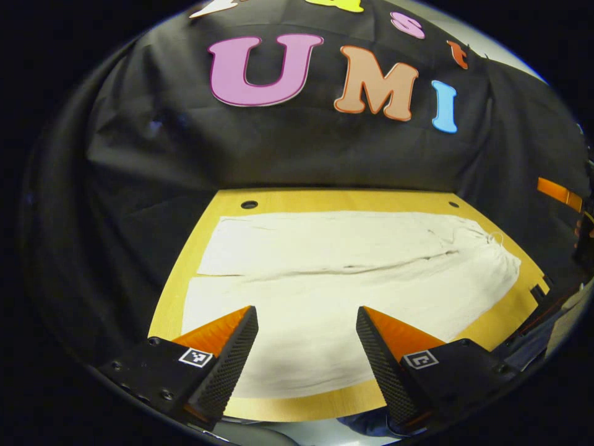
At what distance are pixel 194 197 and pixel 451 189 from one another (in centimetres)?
119.1

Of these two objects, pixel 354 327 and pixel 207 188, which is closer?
pixel 354 327

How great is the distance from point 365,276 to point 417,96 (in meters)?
0.736

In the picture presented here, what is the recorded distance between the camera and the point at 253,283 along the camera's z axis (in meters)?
0.318

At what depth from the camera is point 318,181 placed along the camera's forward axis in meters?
0.730

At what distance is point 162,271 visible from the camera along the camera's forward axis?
642mm

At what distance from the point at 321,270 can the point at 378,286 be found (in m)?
0.107

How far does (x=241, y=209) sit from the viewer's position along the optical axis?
0.597 m

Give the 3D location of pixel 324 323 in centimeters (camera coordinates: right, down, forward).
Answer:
(3.8, 16.5, 25.0)

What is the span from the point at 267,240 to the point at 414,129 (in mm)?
702

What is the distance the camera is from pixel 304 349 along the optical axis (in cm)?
21.4

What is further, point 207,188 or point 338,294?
point 207,188

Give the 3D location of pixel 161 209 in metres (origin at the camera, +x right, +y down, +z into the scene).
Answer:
(-0.493, -0.060, 0.598)

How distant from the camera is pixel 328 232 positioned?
0.467 meters

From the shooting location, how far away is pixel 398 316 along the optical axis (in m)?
0.247

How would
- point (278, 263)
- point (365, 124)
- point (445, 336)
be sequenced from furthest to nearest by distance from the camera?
point (365, 124) > point (278, 263) > point (445, 336)

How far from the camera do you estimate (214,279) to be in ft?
1.055

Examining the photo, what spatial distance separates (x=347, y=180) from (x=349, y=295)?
0.555 meters

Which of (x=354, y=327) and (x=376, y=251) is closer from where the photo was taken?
(x=354, y=327)

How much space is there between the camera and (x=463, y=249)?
37.8 cm

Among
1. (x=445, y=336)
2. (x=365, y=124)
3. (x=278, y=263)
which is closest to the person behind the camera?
(x=445, y=336)

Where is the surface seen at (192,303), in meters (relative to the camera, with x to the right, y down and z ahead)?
(-0.179, 0.151, 0.275)

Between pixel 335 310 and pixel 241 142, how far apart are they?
60.3cm
